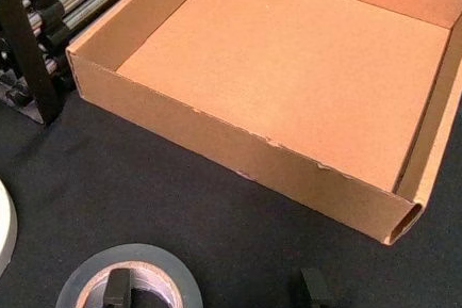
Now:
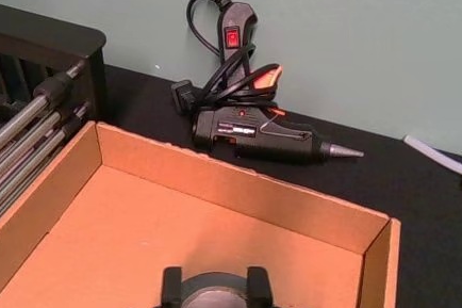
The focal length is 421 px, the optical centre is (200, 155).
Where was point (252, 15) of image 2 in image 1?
out of view
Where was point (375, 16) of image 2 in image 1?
out of view
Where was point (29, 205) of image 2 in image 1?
out of view
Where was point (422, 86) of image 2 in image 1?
out of view
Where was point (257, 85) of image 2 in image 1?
out of view
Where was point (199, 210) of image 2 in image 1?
out of view
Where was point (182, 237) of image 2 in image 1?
[298, 7]
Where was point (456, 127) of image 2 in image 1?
out of view
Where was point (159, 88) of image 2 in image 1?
out of view
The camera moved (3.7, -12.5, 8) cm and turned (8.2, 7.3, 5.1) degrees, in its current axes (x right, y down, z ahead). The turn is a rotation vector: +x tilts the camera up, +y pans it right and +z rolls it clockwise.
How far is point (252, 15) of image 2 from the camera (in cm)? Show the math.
In image 1: out of view, so can't triangulate
Estimated depth ~ 29.9 cm
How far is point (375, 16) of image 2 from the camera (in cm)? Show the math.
In image 1: out of view, so can't triangulate
Estimated depth ~ 27.8 cm
